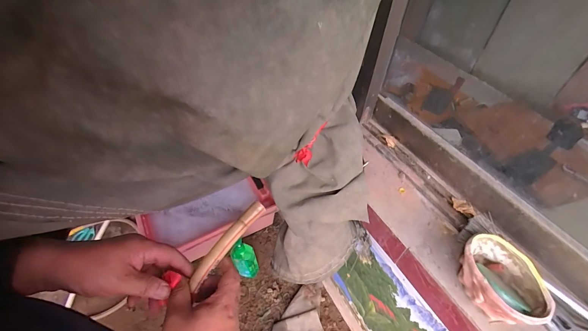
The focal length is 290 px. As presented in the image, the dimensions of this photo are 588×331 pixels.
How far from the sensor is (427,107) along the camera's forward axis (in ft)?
3.48

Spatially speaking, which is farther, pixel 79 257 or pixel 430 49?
pixel 430 49

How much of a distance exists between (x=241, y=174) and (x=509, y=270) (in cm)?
43.4

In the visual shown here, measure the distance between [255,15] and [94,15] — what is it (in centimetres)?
9.8

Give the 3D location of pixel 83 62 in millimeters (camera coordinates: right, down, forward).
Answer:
(-123, -60, 167)

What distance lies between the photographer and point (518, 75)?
172.8 cm

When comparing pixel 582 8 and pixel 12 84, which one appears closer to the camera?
pixel 12 84

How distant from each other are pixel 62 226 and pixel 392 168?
550mm

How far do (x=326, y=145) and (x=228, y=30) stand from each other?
331mm

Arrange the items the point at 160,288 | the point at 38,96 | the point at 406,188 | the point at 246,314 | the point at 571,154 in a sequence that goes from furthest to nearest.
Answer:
the point at 246,314, the point at 571,154, the point at 406,188, the point at 160,288, the point at 38,96

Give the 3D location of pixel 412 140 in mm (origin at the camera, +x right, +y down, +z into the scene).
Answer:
(248, -52, 600)

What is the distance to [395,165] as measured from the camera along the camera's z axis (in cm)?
60.9

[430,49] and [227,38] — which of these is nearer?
[227,38]

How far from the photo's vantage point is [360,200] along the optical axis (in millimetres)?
534

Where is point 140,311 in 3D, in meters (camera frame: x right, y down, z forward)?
(-0.657, 0.621, 1.221)

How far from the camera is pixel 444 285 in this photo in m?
0.46

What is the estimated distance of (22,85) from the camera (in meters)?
0.15

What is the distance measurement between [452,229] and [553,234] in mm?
137

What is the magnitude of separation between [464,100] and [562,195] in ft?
1.48

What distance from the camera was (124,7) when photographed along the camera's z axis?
171 millimetres

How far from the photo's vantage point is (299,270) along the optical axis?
637mm

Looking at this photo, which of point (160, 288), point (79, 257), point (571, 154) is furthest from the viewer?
point (571, 154)

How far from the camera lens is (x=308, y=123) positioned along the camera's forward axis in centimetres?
32.8
